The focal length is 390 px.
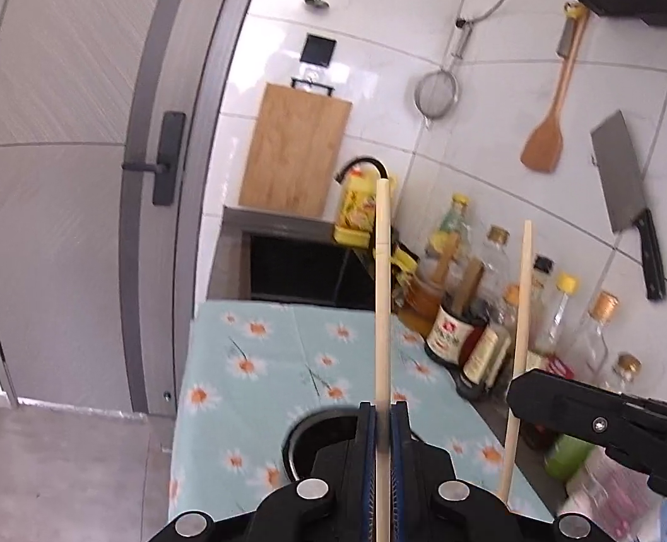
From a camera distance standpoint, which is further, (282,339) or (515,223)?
(515,223)

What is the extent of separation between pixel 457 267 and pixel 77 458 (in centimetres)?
148.5

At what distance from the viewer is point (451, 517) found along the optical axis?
65 millimetres

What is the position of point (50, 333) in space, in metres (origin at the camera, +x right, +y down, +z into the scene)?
(-1.078, 0.189, 1.170)

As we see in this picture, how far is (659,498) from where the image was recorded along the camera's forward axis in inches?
9.47

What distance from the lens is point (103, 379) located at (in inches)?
51.26

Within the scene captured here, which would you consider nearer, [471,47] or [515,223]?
[515,223]

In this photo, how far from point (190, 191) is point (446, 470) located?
115.8 cm

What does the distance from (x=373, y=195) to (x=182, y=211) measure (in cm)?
57.6

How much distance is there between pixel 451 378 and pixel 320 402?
0.247 m

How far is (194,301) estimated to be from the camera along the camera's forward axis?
125.6cm

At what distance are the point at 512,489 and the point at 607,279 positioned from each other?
33.0 cm

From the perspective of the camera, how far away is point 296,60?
3.248 feet

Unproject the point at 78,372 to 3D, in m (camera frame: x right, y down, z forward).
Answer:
(-1.022, 0.356, 1.264)

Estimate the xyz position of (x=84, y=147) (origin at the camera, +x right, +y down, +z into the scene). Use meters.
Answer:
(-0.764, -0.393, 0.972)

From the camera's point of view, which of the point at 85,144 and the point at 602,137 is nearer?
the point at 602,137

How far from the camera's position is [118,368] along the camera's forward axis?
130.0 centimetres

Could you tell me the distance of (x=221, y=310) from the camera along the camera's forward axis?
0.679 m

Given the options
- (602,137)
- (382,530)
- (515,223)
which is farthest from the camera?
(515,223)

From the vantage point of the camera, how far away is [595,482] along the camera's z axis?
331 millimetres

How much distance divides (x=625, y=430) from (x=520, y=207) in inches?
26.35

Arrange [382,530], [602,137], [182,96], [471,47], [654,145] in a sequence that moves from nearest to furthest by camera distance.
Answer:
1. [382,530]
2. [654,145]
3. [602,137]
4. [471,47]
5. [182,96]

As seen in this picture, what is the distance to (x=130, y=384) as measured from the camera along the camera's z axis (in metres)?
1.342
